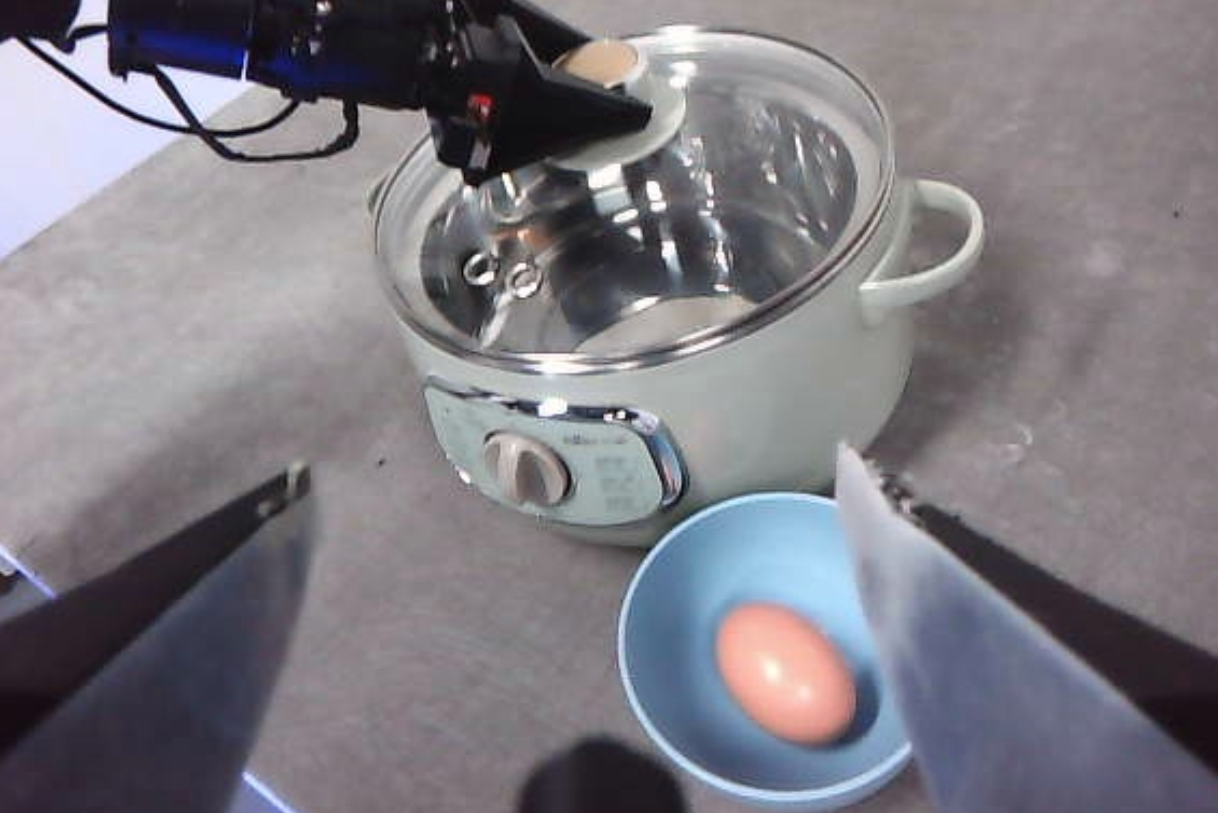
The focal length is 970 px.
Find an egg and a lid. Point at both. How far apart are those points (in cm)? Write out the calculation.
Egg: pixel (785, 673), depth ≈ 35.6 cm
Lid: pixel (742, 201), depth ≈ 51.7 cm
Gap in the image plane ≈ 19.0 cm
Depth gap = 51.7 - 35.6 = 16.1 cm
Distance = sqrt(gap in the image plane^2 + depth gap^2) = sqrt(19.0^2 + 16.1^2) = 24.9 cm
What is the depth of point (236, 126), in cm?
89.7
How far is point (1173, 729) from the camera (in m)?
0.072
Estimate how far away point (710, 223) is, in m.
0.528
